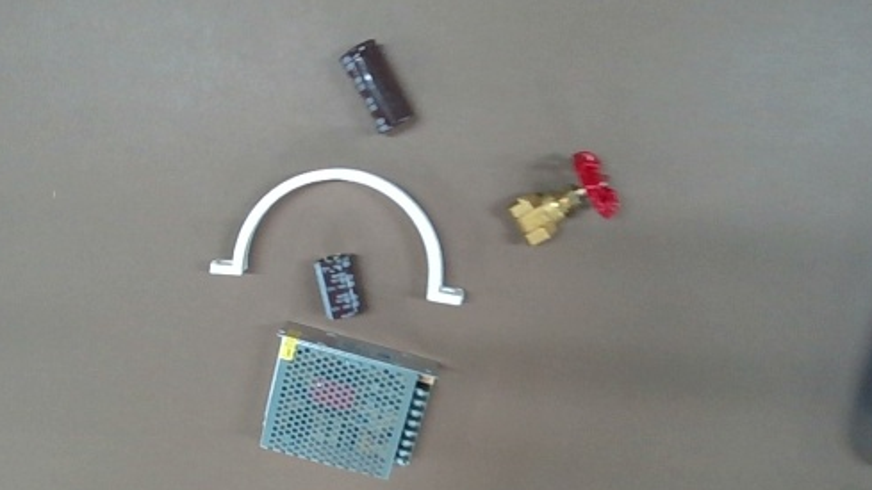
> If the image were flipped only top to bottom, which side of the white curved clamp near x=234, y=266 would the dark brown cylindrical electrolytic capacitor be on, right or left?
Right
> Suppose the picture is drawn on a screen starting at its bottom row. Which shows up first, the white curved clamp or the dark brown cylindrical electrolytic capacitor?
The white curved clamp
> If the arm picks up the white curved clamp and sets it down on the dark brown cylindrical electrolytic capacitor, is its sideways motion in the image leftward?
No
